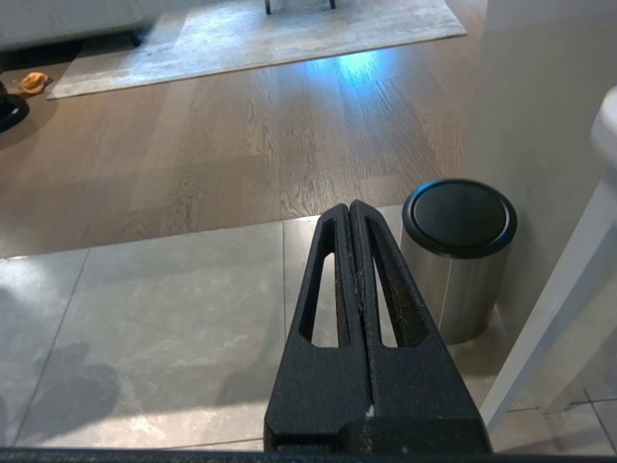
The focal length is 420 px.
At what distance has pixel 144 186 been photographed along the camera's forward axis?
1.42 metres

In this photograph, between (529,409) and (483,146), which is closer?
(529,409)

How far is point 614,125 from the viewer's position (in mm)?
204

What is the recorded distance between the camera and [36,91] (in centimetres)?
197.5

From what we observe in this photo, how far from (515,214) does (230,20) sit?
80.99 inches

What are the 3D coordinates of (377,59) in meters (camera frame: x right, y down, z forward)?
(0.301, -0.745, 1.785)

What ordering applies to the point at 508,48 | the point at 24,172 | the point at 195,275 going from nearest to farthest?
the point at 508,48, the point at 195,275, the point at 24,172

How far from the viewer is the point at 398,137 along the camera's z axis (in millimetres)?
1416

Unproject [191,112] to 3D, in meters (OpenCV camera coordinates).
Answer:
(-0.474, -0.484, 1.690)

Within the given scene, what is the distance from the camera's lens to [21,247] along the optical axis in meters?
1.30

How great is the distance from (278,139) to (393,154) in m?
0.42

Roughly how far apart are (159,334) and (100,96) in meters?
1.35

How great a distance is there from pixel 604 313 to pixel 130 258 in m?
1.13

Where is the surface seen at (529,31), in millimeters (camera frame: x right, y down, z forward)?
(357, -322, 653)

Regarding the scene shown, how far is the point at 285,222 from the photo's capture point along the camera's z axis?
121.5cm

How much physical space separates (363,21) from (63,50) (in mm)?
1630

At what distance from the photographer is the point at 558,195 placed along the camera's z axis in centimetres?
62.9

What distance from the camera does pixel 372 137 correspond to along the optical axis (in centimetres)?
142.9

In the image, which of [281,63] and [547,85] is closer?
[547,85]

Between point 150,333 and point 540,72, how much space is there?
99.2 centimetres

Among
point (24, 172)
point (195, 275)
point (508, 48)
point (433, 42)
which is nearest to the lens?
point (508, 48)

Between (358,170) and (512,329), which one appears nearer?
(512,329)

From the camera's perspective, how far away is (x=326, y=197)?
126.7cm
